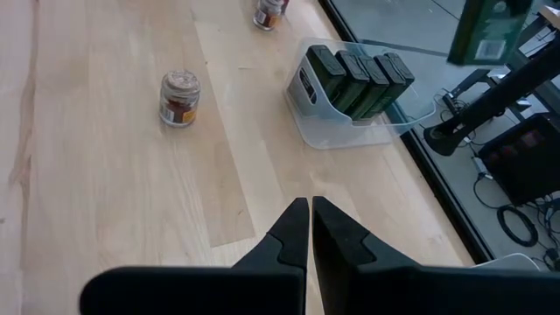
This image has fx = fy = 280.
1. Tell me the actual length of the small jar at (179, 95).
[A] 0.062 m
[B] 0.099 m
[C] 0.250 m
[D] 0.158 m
[A] 0.062 m
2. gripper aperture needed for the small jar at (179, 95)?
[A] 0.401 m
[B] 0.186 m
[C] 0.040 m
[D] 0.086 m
[C] 0.040 m
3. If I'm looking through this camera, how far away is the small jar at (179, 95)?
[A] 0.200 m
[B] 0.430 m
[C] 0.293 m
[C] 0.293 m
